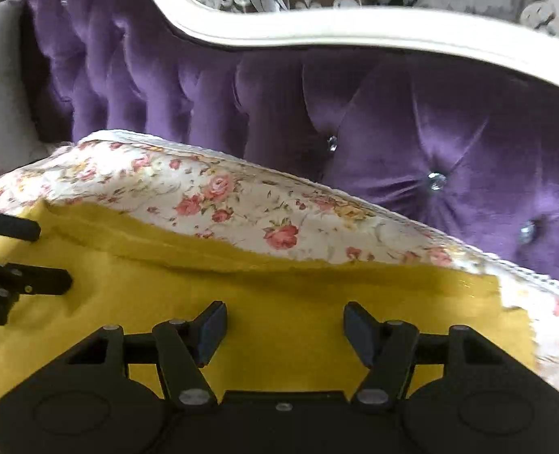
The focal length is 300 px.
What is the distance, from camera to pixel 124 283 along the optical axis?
17.2 cm

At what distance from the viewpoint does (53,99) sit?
41.2cm

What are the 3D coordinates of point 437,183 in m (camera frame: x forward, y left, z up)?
(0.206, -0.120, 0.034)

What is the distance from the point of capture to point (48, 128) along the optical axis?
1.354 feet

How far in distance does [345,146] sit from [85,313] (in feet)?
0.749

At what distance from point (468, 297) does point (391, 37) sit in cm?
20.9

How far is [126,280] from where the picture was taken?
17.5 centimetres

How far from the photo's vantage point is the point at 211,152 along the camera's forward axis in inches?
12.23

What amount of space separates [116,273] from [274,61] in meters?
0.235

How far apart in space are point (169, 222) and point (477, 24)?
0.297 metres

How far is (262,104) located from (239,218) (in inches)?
4.85

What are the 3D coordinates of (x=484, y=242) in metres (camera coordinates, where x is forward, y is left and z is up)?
(0.190, -0.155, -0.011)

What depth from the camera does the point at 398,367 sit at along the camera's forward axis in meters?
0.065

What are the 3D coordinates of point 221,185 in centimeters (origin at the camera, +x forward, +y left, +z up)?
(25.5, 5.0, 3.6)

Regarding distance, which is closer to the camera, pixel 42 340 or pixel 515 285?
pixel 42 340

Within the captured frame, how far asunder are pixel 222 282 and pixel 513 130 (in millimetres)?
222

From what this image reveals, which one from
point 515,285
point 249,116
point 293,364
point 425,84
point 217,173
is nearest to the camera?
point 293,364

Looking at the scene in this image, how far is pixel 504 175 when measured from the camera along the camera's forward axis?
16.8cm

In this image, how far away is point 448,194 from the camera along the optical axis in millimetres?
202

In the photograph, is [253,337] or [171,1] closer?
[253,337]

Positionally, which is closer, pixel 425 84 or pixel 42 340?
pixel 42 340

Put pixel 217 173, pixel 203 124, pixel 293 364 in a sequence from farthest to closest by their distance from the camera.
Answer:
pixel 203 124
pixel 217 173
pixel 293 364

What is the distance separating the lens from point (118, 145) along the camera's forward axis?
1.063 ft
